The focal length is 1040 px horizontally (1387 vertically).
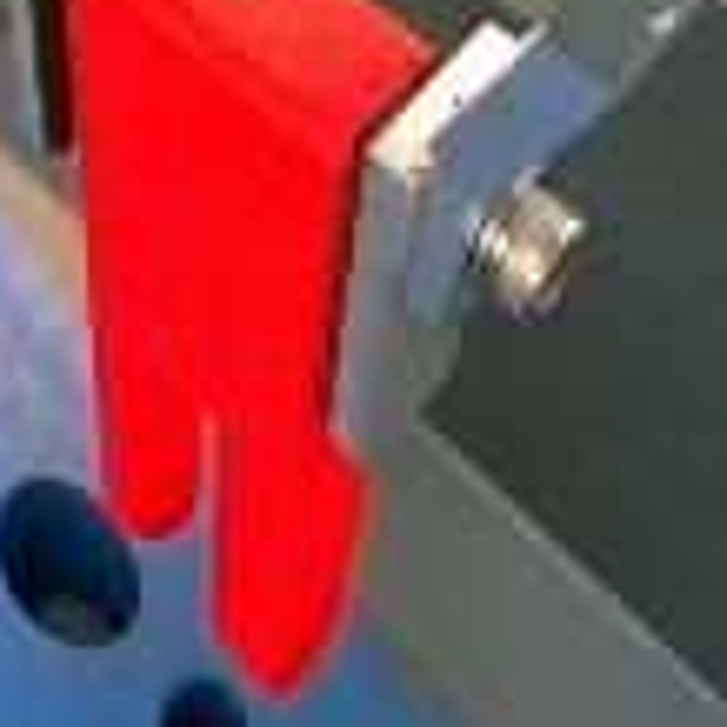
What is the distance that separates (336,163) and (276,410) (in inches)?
1.49

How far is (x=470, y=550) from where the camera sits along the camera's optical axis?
354 millimetres

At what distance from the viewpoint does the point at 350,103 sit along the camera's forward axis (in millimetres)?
120

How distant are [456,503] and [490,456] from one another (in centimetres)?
1.6

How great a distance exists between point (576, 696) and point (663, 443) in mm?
64

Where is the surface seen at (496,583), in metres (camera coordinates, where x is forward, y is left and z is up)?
(0.349, -0.042, -0.054)

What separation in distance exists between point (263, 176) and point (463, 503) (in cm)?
24.8

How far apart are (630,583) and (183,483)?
19.7 centimetres

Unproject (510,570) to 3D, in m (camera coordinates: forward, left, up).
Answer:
(0.353, -0.047, -0.051)

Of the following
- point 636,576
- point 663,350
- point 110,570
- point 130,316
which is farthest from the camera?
point 636,576

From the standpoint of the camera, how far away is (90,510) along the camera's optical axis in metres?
0.28

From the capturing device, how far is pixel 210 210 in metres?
0.14

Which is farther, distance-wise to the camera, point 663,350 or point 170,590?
point 663,350

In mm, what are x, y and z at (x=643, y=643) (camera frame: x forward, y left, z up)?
(349, -88, -67)

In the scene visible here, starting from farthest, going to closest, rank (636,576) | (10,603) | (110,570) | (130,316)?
(636,576) → (110,570) → (10,603) → (130,316)

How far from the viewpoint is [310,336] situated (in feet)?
0.44

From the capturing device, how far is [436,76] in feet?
0.39

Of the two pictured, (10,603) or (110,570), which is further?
(110,570)

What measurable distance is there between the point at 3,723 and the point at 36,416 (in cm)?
7.1

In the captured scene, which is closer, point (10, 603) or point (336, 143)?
point (336, 143)

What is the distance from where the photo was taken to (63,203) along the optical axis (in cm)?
39.5

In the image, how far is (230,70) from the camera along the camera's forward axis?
122 mm

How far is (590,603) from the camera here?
353 mm
